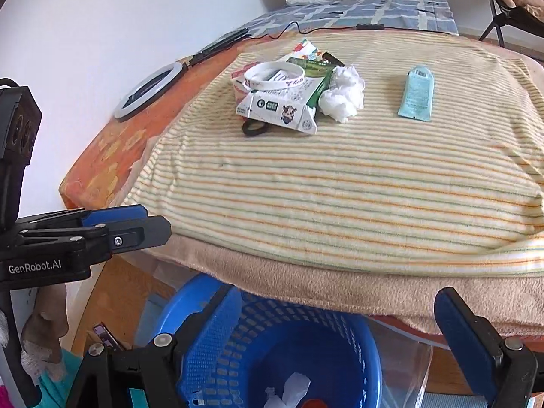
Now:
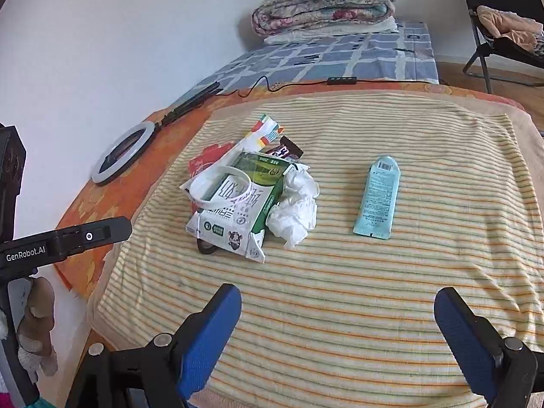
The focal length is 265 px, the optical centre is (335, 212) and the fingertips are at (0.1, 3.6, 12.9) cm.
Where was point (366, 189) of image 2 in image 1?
[406, 86]
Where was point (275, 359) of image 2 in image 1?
[329, 212]
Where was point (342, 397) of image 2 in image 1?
[403, 244]
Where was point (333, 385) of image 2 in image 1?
[393, 232]
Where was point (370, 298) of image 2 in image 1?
[421, 159]
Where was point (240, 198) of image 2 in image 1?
[294, 81]
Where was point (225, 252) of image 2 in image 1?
[274, 129]
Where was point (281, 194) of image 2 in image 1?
[331, 84]
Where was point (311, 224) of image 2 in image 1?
[360, 105]
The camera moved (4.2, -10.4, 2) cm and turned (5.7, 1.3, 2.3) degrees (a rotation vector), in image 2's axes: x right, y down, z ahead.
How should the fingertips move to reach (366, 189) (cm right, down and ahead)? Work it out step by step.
Same point in image 1: (406, 86)
Lens distortion: too large to triangulate
Depth: about 29.1 cm
Right of the camera = (x - centre x) * depth / focal length = (366 - 335) * 29.1 / 265 = 3.4 cm
Down from the camera = (y - centre y) * depth / focal length = (189 - 212) * 29.1 / 265 = -2.5 cm
Offset = (right, down, depth) - fingertips = (3.4, -2.5, 29.1) - (0.1, 3.6, 12.9) = (3.3, -6.1, 16.2) cm
If I closed now, would that point be between the fingertips? no
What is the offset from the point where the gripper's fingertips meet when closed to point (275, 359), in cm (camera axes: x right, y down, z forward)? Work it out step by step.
Same point in image 1: (329, 212)
Lens distortion: too large to triangulate
Depth: about 19.7 cm
Right of the camera: about -5.1 cm
Down from the camera: about 12.6 cm
Offset = (right, down, depth) - fingertips = (-5.1, 12.6, 19.7) - (0.1, 3.6, 12.9) = (-5.2, 9.0, 6.8) cm
If I closed now, would that point be between the fingertips? no
